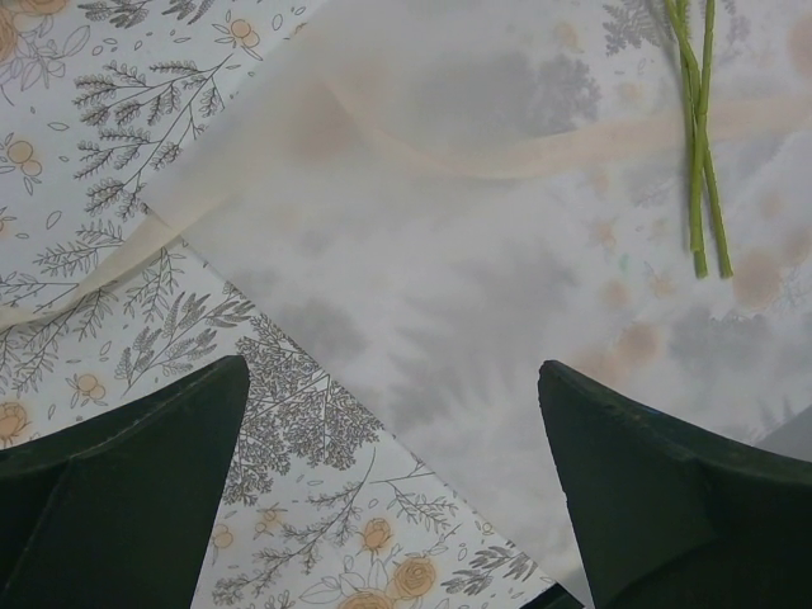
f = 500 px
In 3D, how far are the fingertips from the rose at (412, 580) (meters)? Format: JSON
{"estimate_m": 0.230}
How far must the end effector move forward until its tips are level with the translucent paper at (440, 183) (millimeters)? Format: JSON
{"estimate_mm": 176}
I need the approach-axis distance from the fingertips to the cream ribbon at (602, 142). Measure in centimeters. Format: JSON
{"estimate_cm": 21.4}
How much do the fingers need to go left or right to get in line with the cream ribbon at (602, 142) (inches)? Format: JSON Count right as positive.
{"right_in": 5.4}
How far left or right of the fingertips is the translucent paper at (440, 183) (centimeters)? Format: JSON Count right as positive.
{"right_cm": 2.8}
